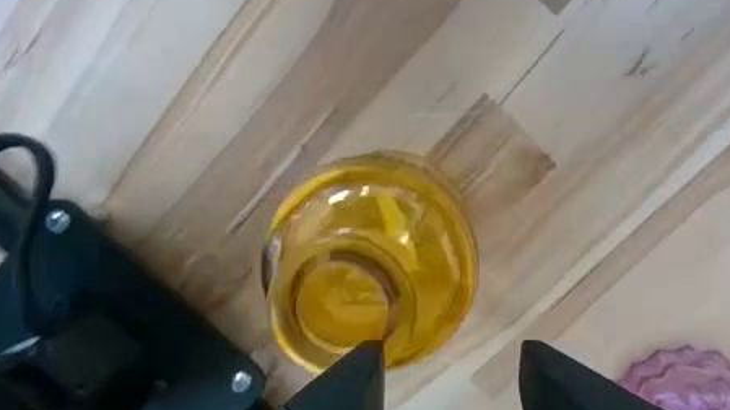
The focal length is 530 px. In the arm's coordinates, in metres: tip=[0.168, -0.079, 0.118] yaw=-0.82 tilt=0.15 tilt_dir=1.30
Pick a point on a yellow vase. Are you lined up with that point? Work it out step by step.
Yellow vase: pixel (371, 277)
Where the gripper would land: (459, 299)
Gap right in the image ~ -0.025 m
Gap up in the image ~ 0.008 m
Image right, in the arm's axes = (cos(yaw), sin(yaw)) = (cos(-0.82), sin(-0.82)) = (0.682, -0.731)
Image up, in the arm's axes = (-sin(yaw), cos(yaw)) = (0.731, 0.682)
Move = gap right * image right + gap up * image up = -0.025 * (0.682, -0.731) + 0.008 * (0.731, 0.682) = (-0.011, 0.024) m
Goal = tip + move = (0.168, -0.079) + (-0.011, 0.024) = (0.157, -0.055) m
Distance to move = sqrt((-0.011)**2 + 0.024**2) = 0.026 m
Lined up (within 0.02 m)? 0.026 >= 0.02, so no
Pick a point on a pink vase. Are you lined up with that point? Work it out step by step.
Pink vase: pixel (717, 407)
Where the gripper would land: (459, 299)
Gap right in the image ~ 0.107 m
Gap up in the image ~ -0.059 m
Image right, in the arm's axes = (cos(yaw), sin(yaw)) = (cos(-0.82), sin(-0.82)) = (0.682, -0.731)
Image up, in the arm's axes = (-sin(yaw), cos(yaw)) = (0.731, 0.682)
Move = gap right * image right + gap up * image up = 0.107 * (0.682, -0.731) + (-0.059) * (0.731, 0.682) = (0.030, -0.118) m
Goal = tip + move = (0.168, -0.079) + (0.030, -0.118) = (0.198, -0.197) m
Distance to move = sqrt(0.030**2 + (-0.118)**2) = 0.122 m
Lined up (within 0.02 m)? 0.122 >= 0.02, so no
